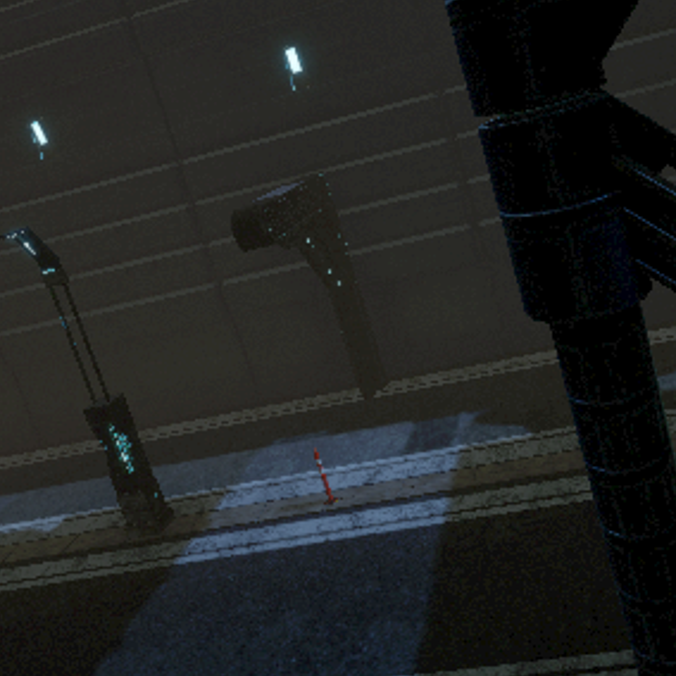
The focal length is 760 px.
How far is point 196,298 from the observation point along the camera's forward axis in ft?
59.0

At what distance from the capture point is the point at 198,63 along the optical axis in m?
16.1

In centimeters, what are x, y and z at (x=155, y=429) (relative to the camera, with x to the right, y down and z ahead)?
(-416, 200, 1950)

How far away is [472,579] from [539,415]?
426 centimetres

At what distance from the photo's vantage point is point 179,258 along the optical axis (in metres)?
17.7

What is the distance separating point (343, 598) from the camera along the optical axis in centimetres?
1081

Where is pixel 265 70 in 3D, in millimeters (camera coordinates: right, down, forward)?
(-1496, -5684, 15777)

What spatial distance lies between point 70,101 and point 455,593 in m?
13.4

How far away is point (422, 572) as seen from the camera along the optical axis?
35.1 ft

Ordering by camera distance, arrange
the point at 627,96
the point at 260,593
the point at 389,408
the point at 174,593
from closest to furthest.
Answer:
1. the point at 260,593
2. the point at 174,593
3. the point at 627,96
4. the point at 389,408

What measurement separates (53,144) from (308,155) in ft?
19.6

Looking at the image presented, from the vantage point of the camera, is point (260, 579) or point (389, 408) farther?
point (389, 408)

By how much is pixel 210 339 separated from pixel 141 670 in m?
8.63

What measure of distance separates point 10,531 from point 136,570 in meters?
4.40

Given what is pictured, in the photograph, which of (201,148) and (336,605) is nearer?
(336,605)

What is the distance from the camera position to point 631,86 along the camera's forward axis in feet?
45.2

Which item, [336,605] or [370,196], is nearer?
[336,605]

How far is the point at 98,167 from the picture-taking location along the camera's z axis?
1769cm

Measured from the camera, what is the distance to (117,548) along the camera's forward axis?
14466 millimetres

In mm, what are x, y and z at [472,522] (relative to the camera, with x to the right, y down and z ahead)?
(2005, 2592, 11347)

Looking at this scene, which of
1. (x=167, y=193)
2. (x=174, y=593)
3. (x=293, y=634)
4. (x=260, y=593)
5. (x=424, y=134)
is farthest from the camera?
(x=167, y=193)

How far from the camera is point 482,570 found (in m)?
10.3

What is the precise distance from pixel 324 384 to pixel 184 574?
245 inches
